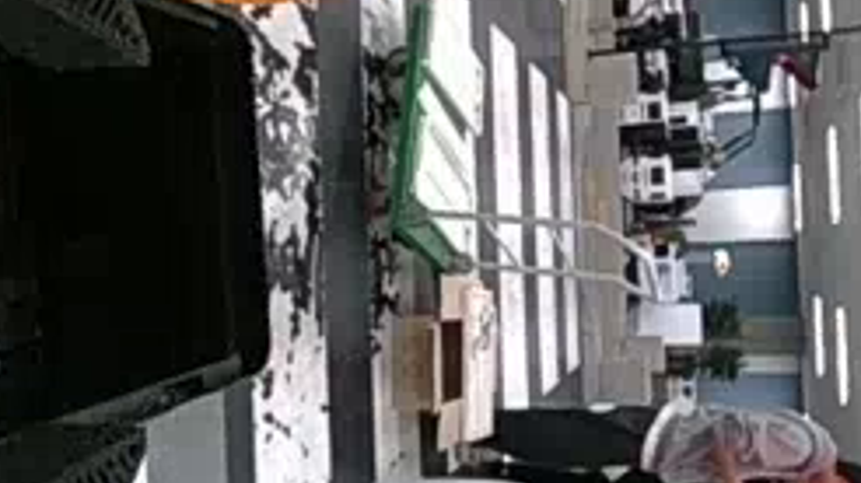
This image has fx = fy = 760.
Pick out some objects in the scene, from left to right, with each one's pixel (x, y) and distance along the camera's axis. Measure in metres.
1. cardboard box: [446, 365]; 2.886 m
2. potted plant: [715, 358]; 11.792 m
3. potted plant: [719, 316]; 11.930 m

